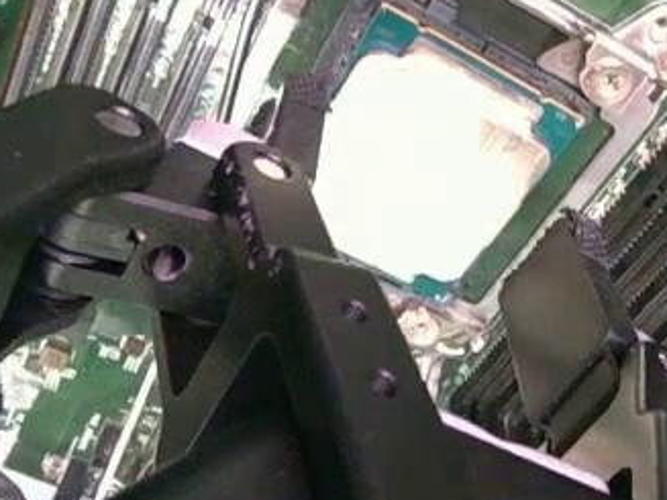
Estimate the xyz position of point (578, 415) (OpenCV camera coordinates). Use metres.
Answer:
(0.036, 0.024, 0.116)

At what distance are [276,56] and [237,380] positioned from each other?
80mm

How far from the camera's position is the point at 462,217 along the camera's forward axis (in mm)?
165

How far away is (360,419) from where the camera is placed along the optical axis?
7.2cm

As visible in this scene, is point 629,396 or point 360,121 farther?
point 360,121

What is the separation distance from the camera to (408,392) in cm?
7.8

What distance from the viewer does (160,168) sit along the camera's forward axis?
10.8 centimetres

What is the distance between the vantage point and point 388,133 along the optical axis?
0.509 feet

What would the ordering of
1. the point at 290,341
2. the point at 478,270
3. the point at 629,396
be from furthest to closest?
1. the point at 478,270
2. the point at 629,396
3. the point at 290,341

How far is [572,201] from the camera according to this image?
0.168m

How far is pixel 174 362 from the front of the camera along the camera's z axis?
112 mm

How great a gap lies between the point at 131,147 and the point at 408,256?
84 mm

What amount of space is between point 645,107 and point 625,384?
0.067 meters

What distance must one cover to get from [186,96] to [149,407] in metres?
0.092

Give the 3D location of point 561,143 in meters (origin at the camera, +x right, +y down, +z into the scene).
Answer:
(0.044, -0.021, 0.154)

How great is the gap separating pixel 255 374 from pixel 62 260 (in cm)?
2.9

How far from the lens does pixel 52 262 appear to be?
100 millimetres

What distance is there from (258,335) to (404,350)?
0.71 inches

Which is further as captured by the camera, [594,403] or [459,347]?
[459,347]

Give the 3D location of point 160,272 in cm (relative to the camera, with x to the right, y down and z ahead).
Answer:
(-2.2, 0.3, 10.7)

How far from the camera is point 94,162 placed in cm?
9.4

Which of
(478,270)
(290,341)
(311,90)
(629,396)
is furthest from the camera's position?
(478,270)

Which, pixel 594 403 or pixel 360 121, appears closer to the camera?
pixel 594 403
